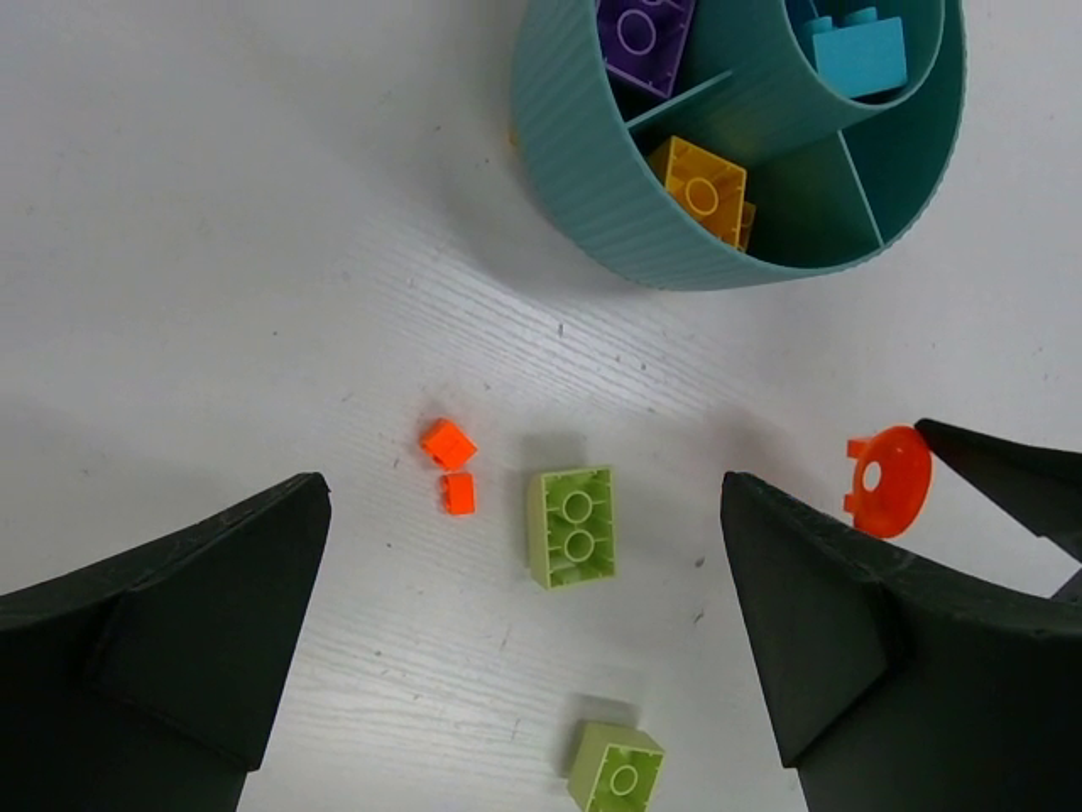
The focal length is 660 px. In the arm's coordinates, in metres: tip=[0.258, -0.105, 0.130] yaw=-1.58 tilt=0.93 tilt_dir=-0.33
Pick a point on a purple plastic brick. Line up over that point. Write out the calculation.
Purple plastic brick: pixel (644, 32)
Going straight down, the gripper lands at: (411, 449)
Offset right in the image ≈ 0.058 m
Offset up in the image ≈ 0.133 m
Image right, in the arm's axes = (cos(yaw), sin(yaw)) = (cos(-1.58), sin(-1.58)) = (-0.009, -1.000)
Image up, in the arm's axes = (-sin(yaw), cos(yaw)) = (1.000, -0.009)
Move = offset right × image right + offset up × image up = 0.058 × (-0.009, -1.000) + 0.133 × (1.000, -0.009) = (0.132, -0.059) m
Target = tip + move = (0.258, -0.105) + (0.132, -0.059) = (0.390, -0.164) m
Distance to move = √(0.132² + (-0.059)²) = 0.145 m
Lined up to begin with (within 0.02 m)? 0.145 ≥ 0.02, so no
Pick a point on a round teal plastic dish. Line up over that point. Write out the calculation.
Round teal plastic dish: pixel (842, 170)
Going straight down, the gripper lands at: (411, 449)
Offset right in the image ≈ 0.127 m
Offset up in the image ≈ 0.095 m
Image right, in the arm's axes = (cos(yaw), sin(yaw)) = (cos(-1.58), sin(-1.58)) = (-0.009, -1.000)
Image up, in the arm's axes = (-sin(yaw), cos(yaw)) = (1.000, -0.009)
Move = offset right × image right + offset up × image up = 0.127 × (-0.009, -1.000) + 0.095 × (1.000, -0.009) = (0.094, -0.128) m
Target = tip + move = (0.258, -0.105) + (0.094, -0.128) = (0.352, -0.233) m
Distance to move = √(0.094² + (-0.128)²) = 0.159 m
Lined up to begin with (within 0.02 m)? 0.159 ≥ 0.02, so no
